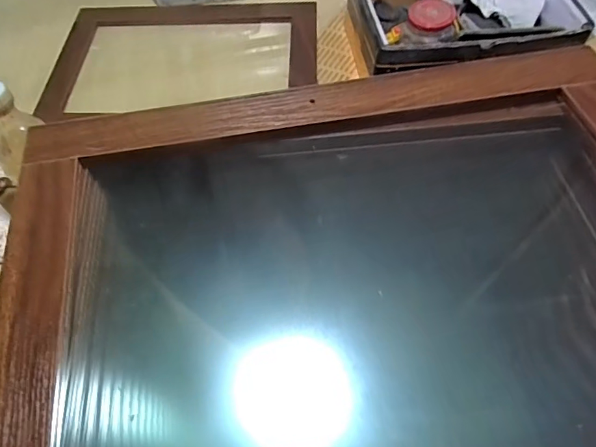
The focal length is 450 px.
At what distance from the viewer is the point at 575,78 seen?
0.403 m

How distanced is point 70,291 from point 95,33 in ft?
2.479

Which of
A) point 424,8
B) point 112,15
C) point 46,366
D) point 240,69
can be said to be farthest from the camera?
point 112,15

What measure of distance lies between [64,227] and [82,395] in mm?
116

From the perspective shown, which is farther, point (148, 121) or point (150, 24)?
point (150, 24)

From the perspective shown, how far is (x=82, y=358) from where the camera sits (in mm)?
292

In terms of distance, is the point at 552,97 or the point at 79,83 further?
the point at 79,83

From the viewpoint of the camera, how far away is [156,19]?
3.000 feet

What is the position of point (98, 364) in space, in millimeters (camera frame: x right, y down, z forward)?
(-153, 107, 319)

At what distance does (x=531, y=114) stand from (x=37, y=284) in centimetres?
39.7

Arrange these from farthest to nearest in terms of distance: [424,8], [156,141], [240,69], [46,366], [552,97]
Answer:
[240,69] → [424,8] → [552,97] → [156,141] → [46,366]

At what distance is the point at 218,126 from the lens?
36.2 centimetres

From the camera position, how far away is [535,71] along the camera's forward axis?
0.407m

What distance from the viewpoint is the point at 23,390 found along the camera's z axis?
23.0cm

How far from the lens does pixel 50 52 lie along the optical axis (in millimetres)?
829

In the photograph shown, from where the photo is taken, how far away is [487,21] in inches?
32.50

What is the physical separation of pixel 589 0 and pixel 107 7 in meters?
0.945

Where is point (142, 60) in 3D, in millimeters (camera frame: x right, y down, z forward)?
(-296, -303, 824)

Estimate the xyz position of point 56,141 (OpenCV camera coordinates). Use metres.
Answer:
(-0.196, -0.066, 0.342)

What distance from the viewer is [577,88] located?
0.391m

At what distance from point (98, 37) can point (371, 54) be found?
51.9 centimetres

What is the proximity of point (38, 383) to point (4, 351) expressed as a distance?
3.2 cm

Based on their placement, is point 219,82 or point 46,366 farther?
point 219,82
